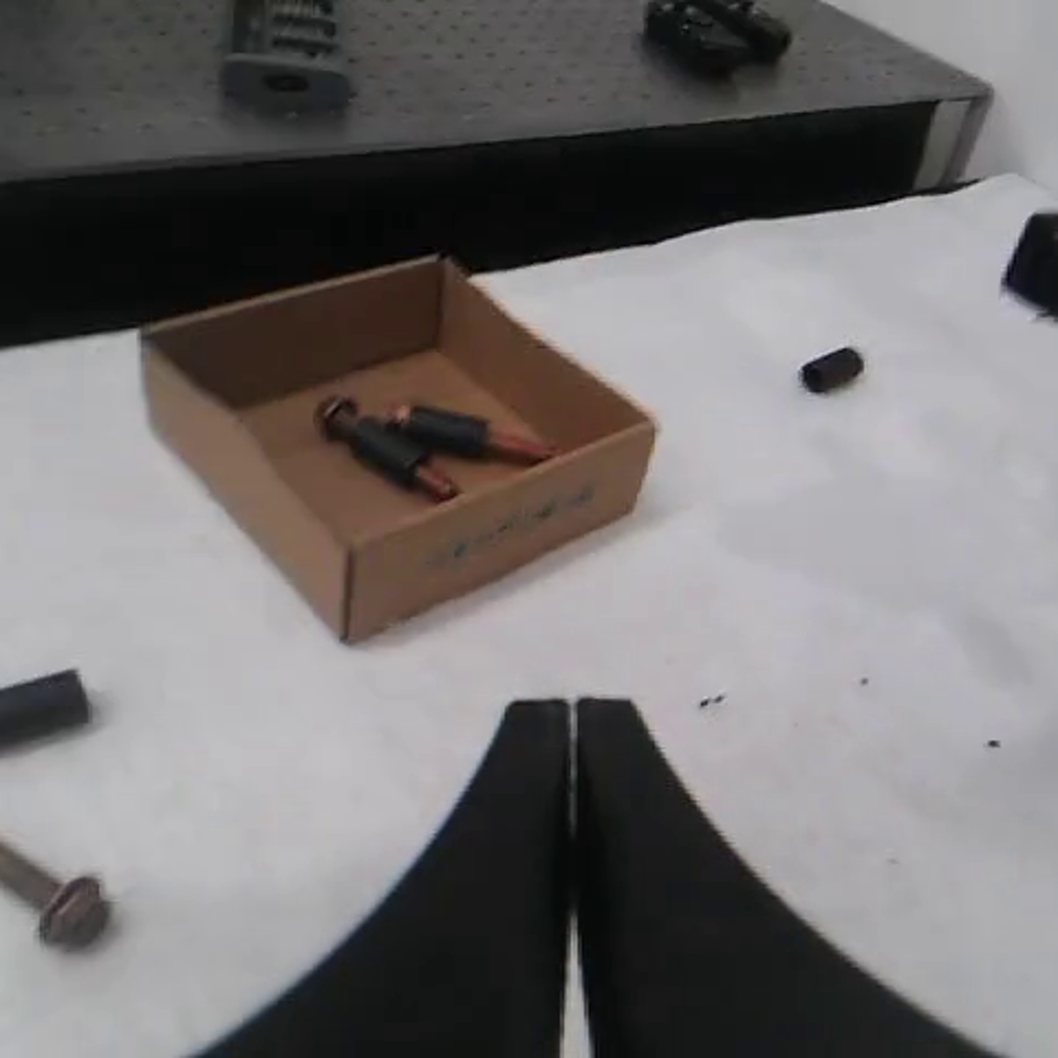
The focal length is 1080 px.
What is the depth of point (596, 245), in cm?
70.9
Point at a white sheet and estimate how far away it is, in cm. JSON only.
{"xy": [992, 534], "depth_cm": 50.3}
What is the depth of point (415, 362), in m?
0.524
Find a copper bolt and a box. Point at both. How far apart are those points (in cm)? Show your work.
Copper bolt: pixel (71, 904), depth ≈ 28.1 cm
Box: pixel (239, 375), depth ≈ 46.5 cm
Difference in the image plane ≈ 15.4 cm
Depth difference = 46.5 - 28.1 = 18.4 cm
Distance = sqrt(difference in the image plane^2 + depth difference^2) = sqrt(15.4^2 + 18.4^2) = 24.0 cm
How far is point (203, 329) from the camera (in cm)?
44.1
